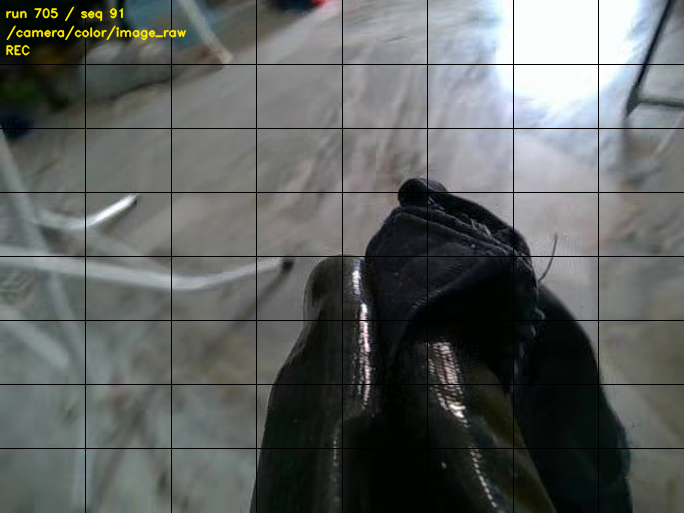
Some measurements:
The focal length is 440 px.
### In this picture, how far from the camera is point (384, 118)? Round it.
Approx. 48 inches

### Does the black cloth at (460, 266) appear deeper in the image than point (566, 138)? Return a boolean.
False

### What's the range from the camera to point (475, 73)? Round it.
Approx. 50 inches

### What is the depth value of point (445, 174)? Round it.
Approx. 42 inches

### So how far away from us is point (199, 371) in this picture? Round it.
Approx. 34 inches

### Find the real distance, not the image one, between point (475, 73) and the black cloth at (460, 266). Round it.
Approx. 54 inches

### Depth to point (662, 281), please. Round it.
Approx. 33 inches

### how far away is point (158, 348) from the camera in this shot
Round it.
Approx. 36 inches

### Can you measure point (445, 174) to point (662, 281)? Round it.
Approx. 20 inches

